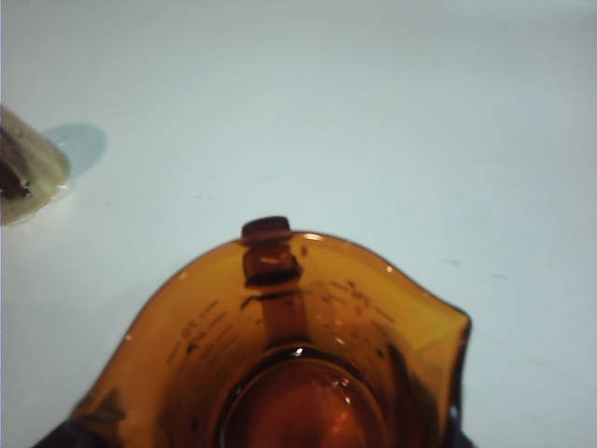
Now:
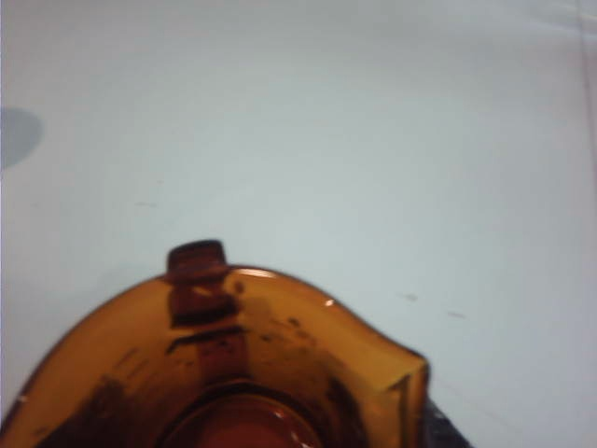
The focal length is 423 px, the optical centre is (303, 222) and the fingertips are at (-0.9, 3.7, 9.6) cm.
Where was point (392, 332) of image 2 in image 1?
[437, 294]
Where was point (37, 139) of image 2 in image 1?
[102, 148]
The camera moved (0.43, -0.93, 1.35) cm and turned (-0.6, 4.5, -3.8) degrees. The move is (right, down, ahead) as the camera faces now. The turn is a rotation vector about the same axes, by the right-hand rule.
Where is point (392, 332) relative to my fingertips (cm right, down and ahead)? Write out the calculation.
In image 1: (437, 294)
Lens distortion: small
With the camera's turn undone = (437, 294) rotated by (0.6, -4.5, 3.8) degrees = (396, 295)
Parallax in y = 295 - 332 = -37 px
Pixels from centre = 295 - 222 = 73 px
Depth = (focal length * move down - pixels from centre * move ahead) / parallax = (423 * (-0.93) - 73 * 1.35) / (-37) = (-393.39 - 98.55) / (-37) = -491.94 / (-37) = 13.3 cm
Right of the camera = (x - centre x) * depth / focal length = (392 - 303) * 13.3 / 423 = 2.8 cm
Down from the camera = (y - centre y) * depth / focal length = (332 - 222) * 13.3 / 423 = 3.5 cm
Offset = (right, down, depth) - fingertips = (2.8, 3.5, 13.3) - (-0.9, 3.7, 9.6) = (3.7, -0.2, 3.7) cm
Would closing now pinch that exact spot? no
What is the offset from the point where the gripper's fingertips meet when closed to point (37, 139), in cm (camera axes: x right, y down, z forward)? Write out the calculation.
In image 1: (102, 148)
Lens distortion: small
With the camera's turn undone = (102, 148) rotated by (0.6, -4.5, 3.8) degrees = (65, 125)
Parallax in x = 65 - 37 = 28 px
Pixels from centre = 65 - 303 = -238 px
Depth = (focal length * move right - pixels from centre * move ahead) / parallax = (423 * 0.43 - (-238) * 1.35) / 28 = (181.89 - (-321.3)) / 28 = 503.19 / 28 = 18.0 cm
Right of the camera = (x - centre x) * depth / focal length = (37 - 303) * 18.0 / 423 = -11.3 cm
Down from the camera = (y - centre y) * depth / focal length = (139 - 222) * 18.0 / 423 = -3.5 cm
Offset = (right, down, depth) - fingertips = (-11.3, -3.5, 18.0) - (-0.9, 3.7, 9.6) = (-10.4, -7.2, 8.4) cm
Would closing now pinch that exact spot? no
